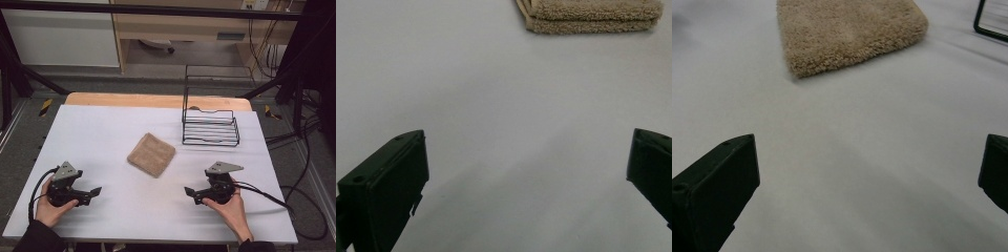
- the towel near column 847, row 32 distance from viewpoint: 205 mm
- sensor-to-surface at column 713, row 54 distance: 252 mm
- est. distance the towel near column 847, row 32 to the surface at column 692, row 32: 216 mm
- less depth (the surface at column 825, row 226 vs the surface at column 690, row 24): the surface at column 825, row 226
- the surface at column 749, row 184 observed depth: 88 mm
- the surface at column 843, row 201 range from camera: 133 mm
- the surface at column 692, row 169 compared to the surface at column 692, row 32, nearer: the surface at column 692, row 169
